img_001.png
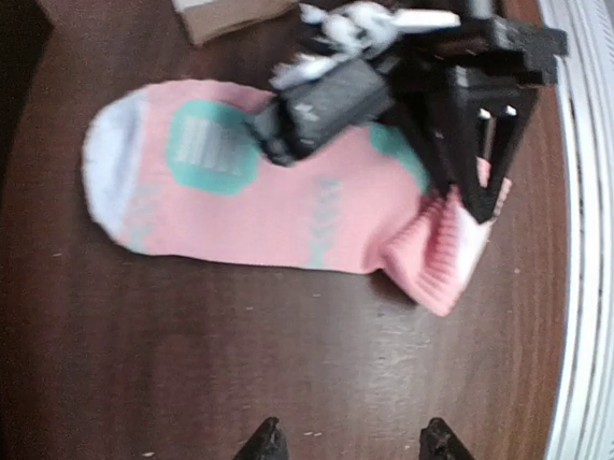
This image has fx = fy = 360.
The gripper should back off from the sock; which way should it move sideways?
right
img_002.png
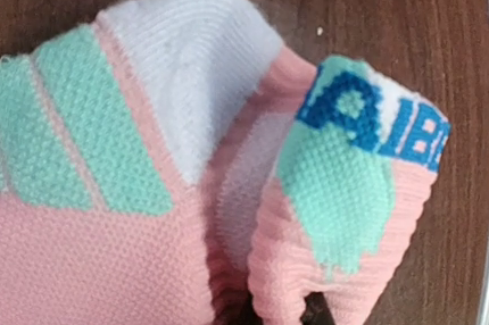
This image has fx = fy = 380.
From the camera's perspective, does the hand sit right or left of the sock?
left
